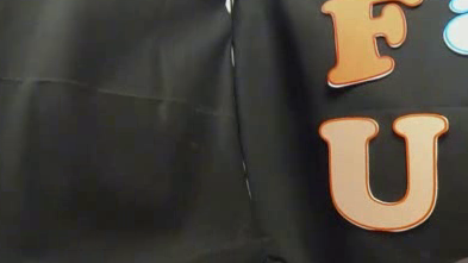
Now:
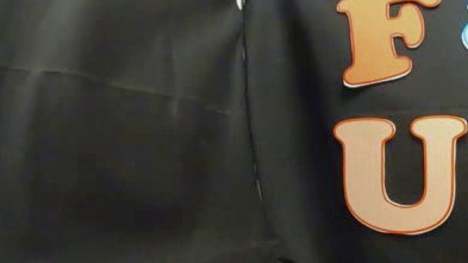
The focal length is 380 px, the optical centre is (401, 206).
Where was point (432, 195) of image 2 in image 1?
[415, 192]
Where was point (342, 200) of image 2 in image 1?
[328, 198]
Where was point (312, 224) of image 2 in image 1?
[300, 221]
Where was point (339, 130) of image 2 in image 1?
[325, 129]
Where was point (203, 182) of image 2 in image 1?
[192, 182]
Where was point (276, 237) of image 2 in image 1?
[266, 235]
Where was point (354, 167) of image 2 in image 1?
[339, 165]
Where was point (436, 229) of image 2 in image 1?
[419, 225]
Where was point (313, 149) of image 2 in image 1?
[300, 148]
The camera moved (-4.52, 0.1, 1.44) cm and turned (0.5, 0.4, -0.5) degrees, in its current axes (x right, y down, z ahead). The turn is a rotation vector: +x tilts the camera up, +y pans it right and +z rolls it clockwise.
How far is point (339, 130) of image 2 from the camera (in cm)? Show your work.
Same point in image 1: (325, 129)
Lens distortion: too large to triangulate
Estimated depth: about 93.7 cm
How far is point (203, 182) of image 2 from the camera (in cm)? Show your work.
Same point in image 1: (192, 182)
Lens distortion: too large to triangulate
Estimated depth: about 76.9 cm
